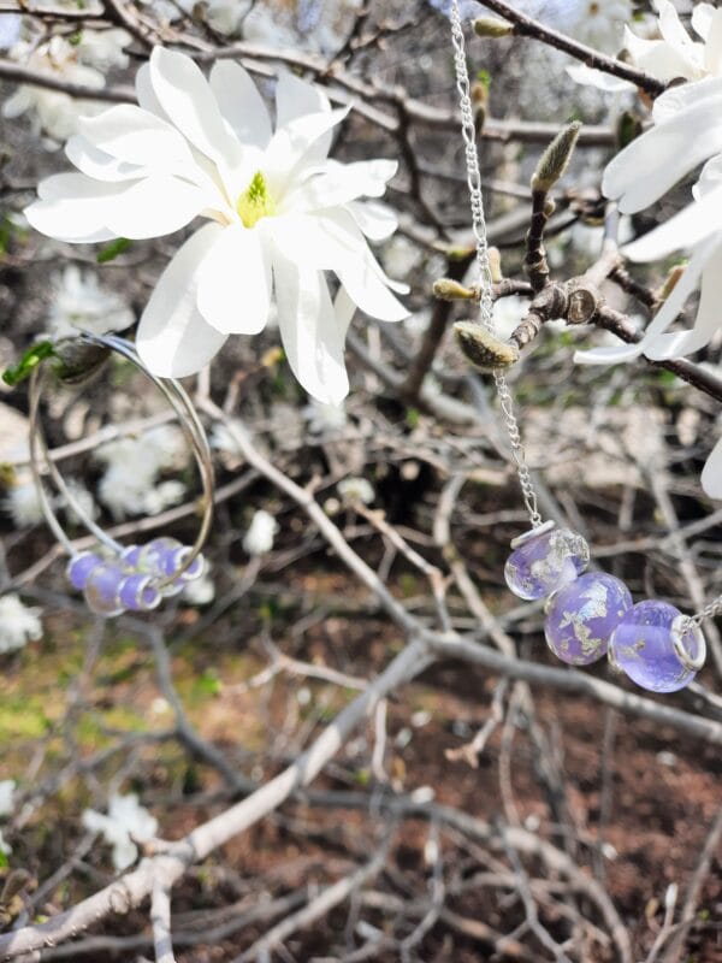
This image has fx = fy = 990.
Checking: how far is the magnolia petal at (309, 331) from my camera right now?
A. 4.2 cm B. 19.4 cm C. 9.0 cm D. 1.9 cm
B

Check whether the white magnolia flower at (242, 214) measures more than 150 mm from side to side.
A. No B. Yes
A

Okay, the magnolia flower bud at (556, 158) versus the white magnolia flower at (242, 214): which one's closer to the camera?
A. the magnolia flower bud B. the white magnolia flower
A

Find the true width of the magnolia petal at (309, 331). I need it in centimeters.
1.1 cm

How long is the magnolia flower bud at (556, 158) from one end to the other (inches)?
0.6 in

